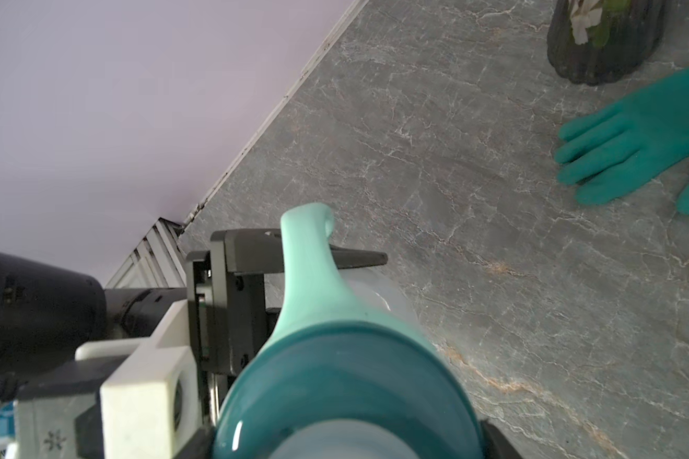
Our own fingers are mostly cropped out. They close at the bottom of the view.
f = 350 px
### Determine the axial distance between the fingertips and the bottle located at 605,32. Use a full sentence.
The forward offset of the bottle located at 605,32 from the gripper's fingertips along the gripper's axis is 31.5 centimeters.

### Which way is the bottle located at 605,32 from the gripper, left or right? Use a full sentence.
To center on the bottle located at 605,32, the arm must translate right.

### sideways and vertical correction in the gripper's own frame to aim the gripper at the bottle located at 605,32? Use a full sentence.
In the gripper's frame, pointing the fingers straight at the bottle located at 605,32 calls for a shift of 24.2 centimeters right and 11.0 centimeters up.

